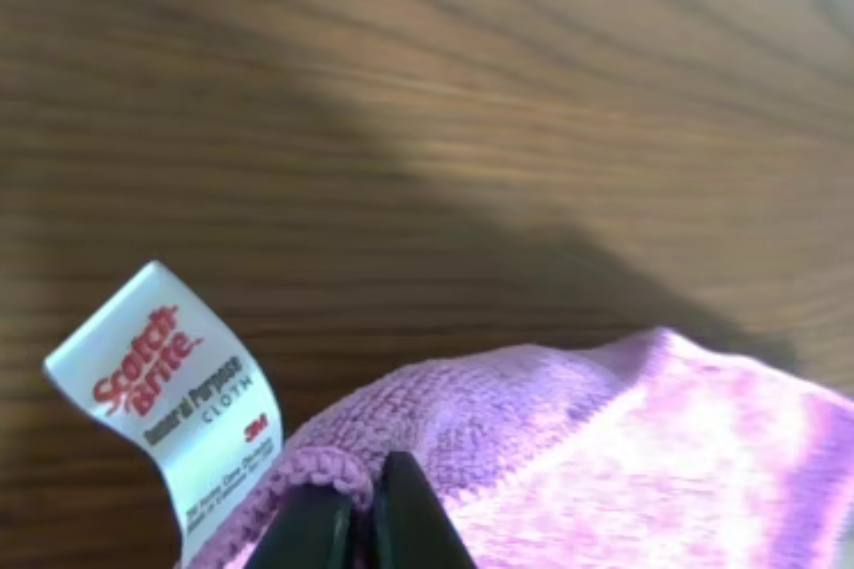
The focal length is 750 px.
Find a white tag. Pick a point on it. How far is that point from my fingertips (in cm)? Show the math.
Where the fingertips would meet: pixel (350, 488), depth ≈ 9.5 cm
White tag: pixel (155, 369), depth ≈ 15.9 cm
Ahead = object depth − fingertip depth = 15.9 − 9.5 = 6.4 cm
Right of the fingertips ≈ -4.2 cm
Down from the fingertips ≈ -0.3 cm
Straight-line distance = √(ahead² + right² + down²) = √(6.4² + (-4.2)² + (-0.3)²) = 7.7 cm
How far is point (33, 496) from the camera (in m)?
0.150
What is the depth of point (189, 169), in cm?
17.3
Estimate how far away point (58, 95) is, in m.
0.158
